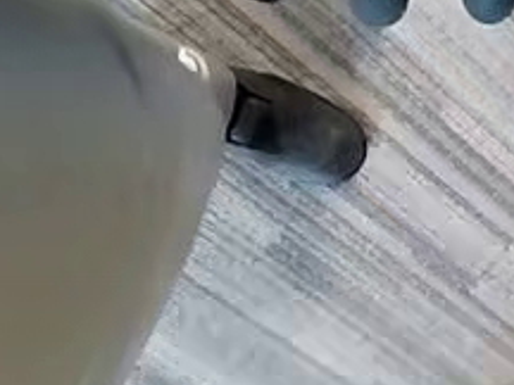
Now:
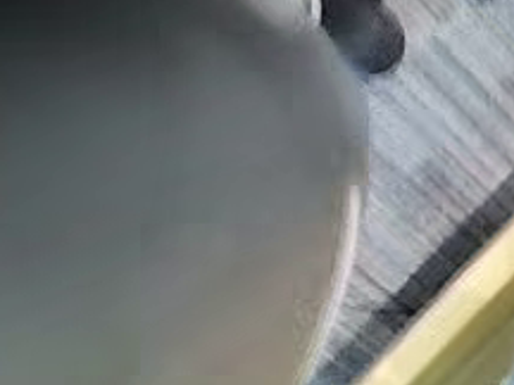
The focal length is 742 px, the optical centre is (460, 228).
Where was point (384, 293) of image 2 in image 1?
out of view
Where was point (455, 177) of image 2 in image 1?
out of view
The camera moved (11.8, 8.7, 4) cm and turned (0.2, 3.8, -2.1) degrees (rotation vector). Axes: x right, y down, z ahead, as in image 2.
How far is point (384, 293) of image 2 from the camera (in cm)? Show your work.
In image 1: out of view, so can't triangulate
Estimated depth ≈ 68.5 cm
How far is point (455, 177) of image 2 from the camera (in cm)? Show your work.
In image 1: out of view, so can't triangulate
Estimated depth ≈ 68.6 cm
